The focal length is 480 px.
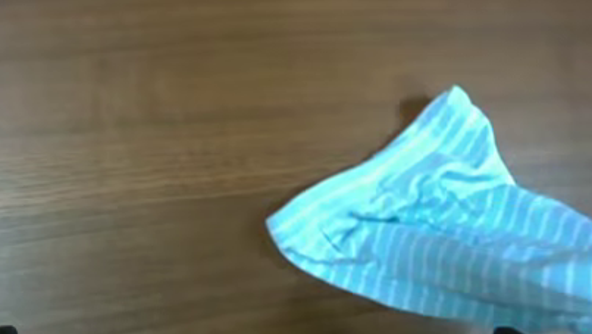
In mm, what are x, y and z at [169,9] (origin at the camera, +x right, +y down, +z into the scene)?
(-90, -112, 336)

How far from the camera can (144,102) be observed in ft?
1.04

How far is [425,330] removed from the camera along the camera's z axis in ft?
1.10

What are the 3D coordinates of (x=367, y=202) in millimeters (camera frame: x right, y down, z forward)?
(49, 25, 335)

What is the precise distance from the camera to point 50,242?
28.5cm

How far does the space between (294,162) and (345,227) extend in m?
0.06

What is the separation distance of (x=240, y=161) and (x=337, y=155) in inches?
2.76

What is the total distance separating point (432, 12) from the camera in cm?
39.1

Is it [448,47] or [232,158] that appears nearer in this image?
[232,158]

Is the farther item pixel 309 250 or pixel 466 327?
pixel 466 327

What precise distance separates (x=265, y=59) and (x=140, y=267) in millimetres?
168

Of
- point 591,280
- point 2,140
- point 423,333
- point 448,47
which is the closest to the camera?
point 591,280

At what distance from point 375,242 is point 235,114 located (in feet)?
0.43

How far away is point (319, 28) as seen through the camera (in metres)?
0.36

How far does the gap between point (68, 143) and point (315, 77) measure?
0.582ft

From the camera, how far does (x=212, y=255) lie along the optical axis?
30.9 cm

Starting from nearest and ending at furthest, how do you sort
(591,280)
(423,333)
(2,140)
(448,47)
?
(591,280) → (2,140) → (423,333) → (448,47)

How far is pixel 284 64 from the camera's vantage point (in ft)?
1.15

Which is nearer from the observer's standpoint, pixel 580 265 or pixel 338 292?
pixel 580 265

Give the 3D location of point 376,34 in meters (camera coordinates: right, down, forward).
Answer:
(0.061, -0.101, 0.374)

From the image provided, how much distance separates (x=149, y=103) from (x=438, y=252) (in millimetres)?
212

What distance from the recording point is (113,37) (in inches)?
12.67

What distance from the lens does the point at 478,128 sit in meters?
0.35
